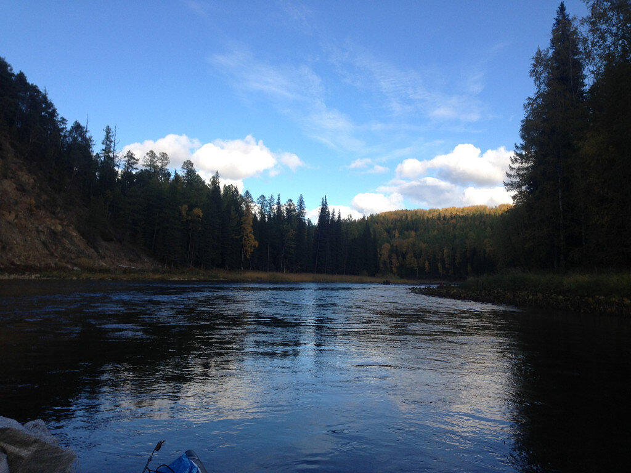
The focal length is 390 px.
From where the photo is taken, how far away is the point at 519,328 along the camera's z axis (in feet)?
52.7

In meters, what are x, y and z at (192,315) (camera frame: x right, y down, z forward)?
(-5.87, 3.75, 18.69)

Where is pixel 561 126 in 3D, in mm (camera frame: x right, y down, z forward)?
(18879, -8435, 30031)

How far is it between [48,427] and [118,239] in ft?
228

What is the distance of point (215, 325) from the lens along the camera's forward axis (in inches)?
615

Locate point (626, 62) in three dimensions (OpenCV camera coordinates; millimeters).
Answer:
(18085, -10127, 22781)

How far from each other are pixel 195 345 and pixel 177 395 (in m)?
4.82

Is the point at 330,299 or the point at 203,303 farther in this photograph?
the point at 330,299

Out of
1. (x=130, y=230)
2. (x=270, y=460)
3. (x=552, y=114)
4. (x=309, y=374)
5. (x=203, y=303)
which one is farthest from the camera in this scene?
(x=130, y=230)

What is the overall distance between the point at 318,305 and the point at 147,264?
48.3 metres

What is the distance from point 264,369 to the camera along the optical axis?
8.68 metres

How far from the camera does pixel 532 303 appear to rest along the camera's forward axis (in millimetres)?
26797

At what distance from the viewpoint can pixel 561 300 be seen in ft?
79.7

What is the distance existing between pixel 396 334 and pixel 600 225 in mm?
18925

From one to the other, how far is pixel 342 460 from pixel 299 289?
46.4m

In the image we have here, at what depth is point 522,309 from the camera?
81.6 feet

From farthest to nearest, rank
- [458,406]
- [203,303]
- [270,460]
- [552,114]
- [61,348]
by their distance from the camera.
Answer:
[552,114] → [203,303] → [61,348] → [458,406] → [270,460]

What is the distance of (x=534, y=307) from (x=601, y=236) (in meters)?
5.95

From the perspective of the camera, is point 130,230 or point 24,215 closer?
point 24,215

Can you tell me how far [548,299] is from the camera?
2555cm

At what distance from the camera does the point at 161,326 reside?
14773mm

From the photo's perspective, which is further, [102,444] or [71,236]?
[71,236]

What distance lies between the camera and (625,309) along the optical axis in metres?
19.7
